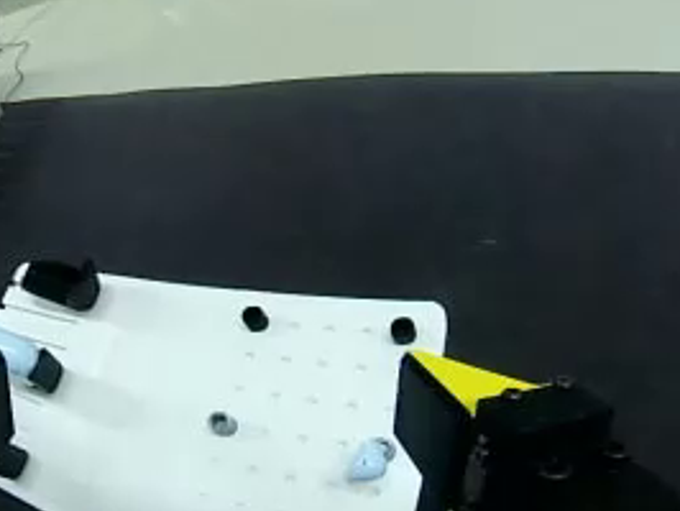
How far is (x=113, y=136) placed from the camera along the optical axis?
16.47 inches

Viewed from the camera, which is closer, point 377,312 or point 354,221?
point 377,312

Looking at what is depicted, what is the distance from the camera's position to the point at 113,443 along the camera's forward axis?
26.6cm

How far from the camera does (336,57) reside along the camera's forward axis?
159.9cm

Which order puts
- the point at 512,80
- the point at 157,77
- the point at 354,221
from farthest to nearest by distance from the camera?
the point at 157,77
the point at 512,80
the point at 354,221

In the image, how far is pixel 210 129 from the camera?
1.297 feet

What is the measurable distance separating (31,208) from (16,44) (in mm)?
2577

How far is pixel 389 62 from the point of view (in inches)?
59.96

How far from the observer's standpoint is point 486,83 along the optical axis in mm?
359

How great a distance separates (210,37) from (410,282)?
1.840m

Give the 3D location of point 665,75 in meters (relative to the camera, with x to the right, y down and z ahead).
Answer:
(0.244, -0.114, 0.326)

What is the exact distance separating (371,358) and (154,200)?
19.8 cm

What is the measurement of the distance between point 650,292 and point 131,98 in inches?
16.88

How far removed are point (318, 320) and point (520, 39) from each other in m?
1.426

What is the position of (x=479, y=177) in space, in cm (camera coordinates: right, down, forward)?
(8.5, -4.4, 31.8)

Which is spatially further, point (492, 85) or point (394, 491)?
point (492, 85)

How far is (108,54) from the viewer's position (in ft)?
6.448

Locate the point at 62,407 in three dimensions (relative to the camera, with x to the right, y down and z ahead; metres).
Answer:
(-0.158, 0.096, 0.282)

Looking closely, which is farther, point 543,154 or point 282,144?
point 282,144

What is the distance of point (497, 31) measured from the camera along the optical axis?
4.859ft

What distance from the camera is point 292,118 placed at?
1.247 ft

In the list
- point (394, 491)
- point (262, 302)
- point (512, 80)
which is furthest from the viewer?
point (512, 80)

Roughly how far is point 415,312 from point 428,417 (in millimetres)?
173
